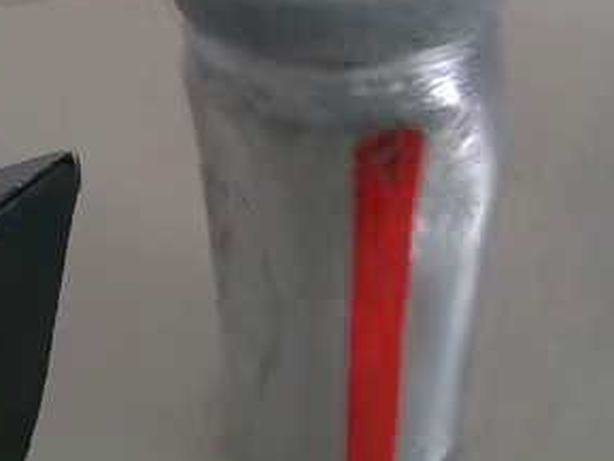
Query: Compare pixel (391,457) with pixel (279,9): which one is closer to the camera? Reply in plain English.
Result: It looks like pixel (279,9) is nearer.
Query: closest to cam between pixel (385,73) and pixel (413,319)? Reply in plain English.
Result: Pixel (385,73) is closest.
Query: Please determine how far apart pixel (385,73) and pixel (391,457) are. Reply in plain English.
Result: About 8.4 cm apart.
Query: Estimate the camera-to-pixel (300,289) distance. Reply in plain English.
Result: The depth is 13.5 cm.
